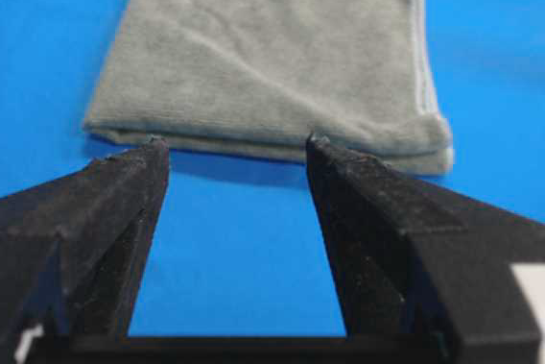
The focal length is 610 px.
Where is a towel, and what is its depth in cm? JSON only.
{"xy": [251, 46], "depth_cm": 44.1}
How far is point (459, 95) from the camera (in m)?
0.44
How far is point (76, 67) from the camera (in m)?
0.42
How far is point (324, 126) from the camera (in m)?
0.39
